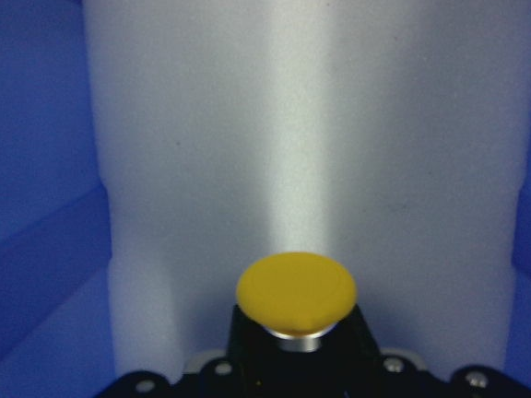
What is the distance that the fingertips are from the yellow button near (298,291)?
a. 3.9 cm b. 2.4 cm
b
